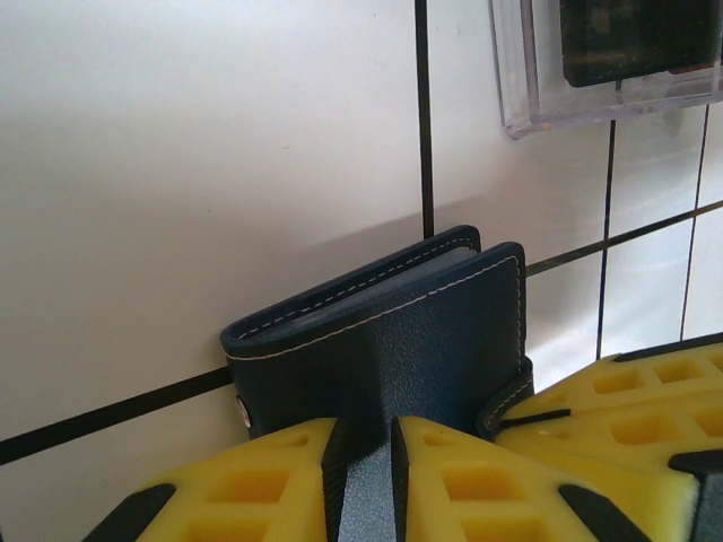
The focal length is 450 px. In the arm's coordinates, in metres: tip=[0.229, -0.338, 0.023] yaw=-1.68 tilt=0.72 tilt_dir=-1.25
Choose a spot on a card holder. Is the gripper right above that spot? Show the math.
Card holder: pixel (384, 328)
Where the gripper would land: (363, 434)
Offset right in the image ≈ 0.004 m
Offset up in the image ≈ 0.024 m
Image right, in the arm's axes = (cos(yaw), sin(yaw)) = (cos(-1.68), sin(-1.68)) = (-0.109, -0.994)
Image up, in the arm's axes = (-sin(yaw), cos(yaw)) = (0.994, -0.109)
Move = offset right · image right + offset up · image up = 0.004 · (-0.109, -0.994) + 0.024 · (0.994, -0.109) = (0.023, -0.007) m
Goal = tip + move = (0.229, -0.338) + (0.023, -0.007) = (0.252, -0.345) m
Length of the move = √(0.023² + (-0.007)²) = 0.024 m
Lined up (within 0.02 m)? 0.024 ≥ 0.02, so no
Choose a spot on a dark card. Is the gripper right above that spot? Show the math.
Dark card: pixel (637, 40)
Where the gripper would land: (363, 434)
Offset right in the image ≈ 0.083 m
Offset up in the image ≈ 0.091 m
Image right, in the arm's axes = (cos(yaw), sin(yaw)) = (cos(-1.68), sin(-1.68)) = (-0.109, -0.994)
Image up, in the arm's axes = (-sin(yaw), cos(yaw)) = (0.994, -0.109)
Move = offset right · image right + offset up · image up = 0.083 · (-0.109, -0.994) + 0.091 · (0.994, -0.109) = (0.081, -0.092) m
Goal = tip + move = (0.229, -0.338) + (0.081, -0.092) = (0.310, -0.430) m
Length of the move = √(0.081² + (-0.092)²) = 0.123 m
Lined up (within 0.02 m)? 0.123 ≥ 0.02, so no
